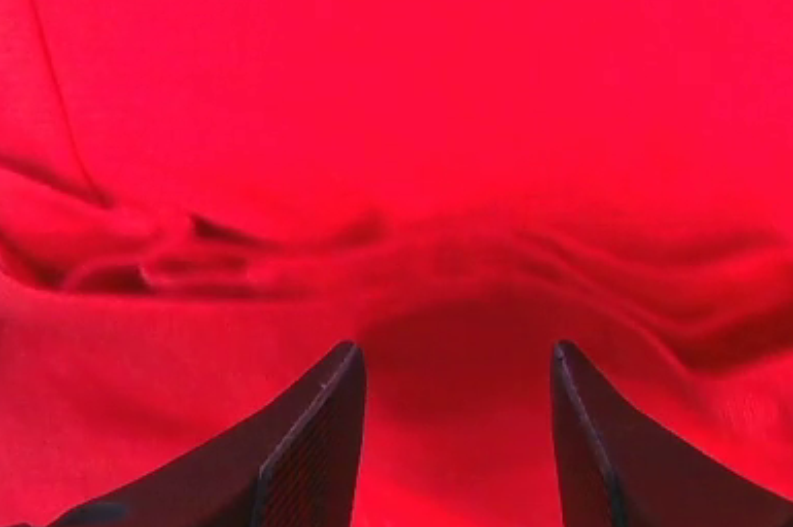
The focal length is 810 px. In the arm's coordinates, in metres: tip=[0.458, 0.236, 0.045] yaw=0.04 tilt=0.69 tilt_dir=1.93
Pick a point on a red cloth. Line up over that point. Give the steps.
Red cloth: at (235, 62)
Where the gripper would land: (465, 345)
Error right in the image ~ -0.048 m
Error up in the image ~ 0.054 m
Image right, in the arm's axes = (cos(yaw), sin(yaw)) = (cos(0.04), sin(0.04)) = (0.999, 0.040)
Image up, in the arm's axes = (-sin(yaw), cos(yaw)) = (-0.040, 0.999)
Move = error right * image right + error up * image up = -0.048 * (0.999, 0.040) + 0.054 * (-0.040, 0.999) = (-0.050, 0.052) m
Target = tip + move = (0.458, 0.236) + (-0.050, 0.052) = (0.408, 0.288) m
Distance to move = sqrt((-0.050)**2 + 0.052**2) = 0.072 m
Lined up before the move (within 0.02 m)? 0.072 >= 0.02, so no
